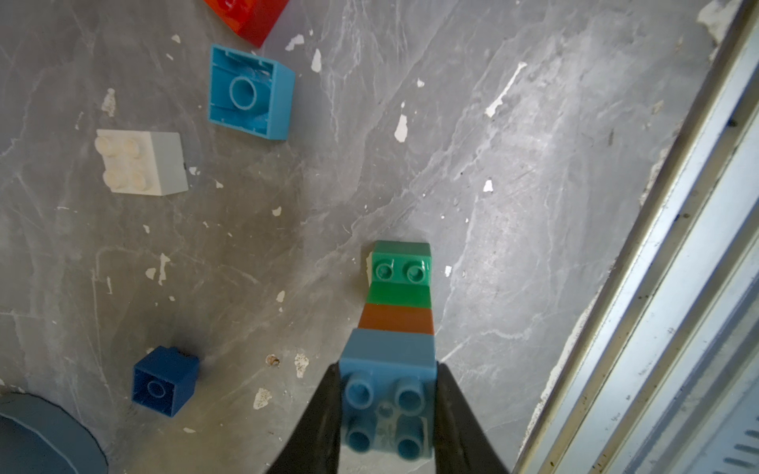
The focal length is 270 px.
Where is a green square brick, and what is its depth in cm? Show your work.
Position in the image: (401, 260)
Edges: (372, 260), (430, 264)
Apparent size = √((430 - 372)² + (264 - 260)²) = 58 px
True size ≈ 2.9 cm
Distance from the camera = focal length × true size / apparent size = 270 × 2.9 / 58 = 13.5 cm
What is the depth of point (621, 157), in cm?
13.0
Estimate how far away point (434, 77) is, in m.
0.130
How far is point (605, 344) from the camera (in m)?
0.154
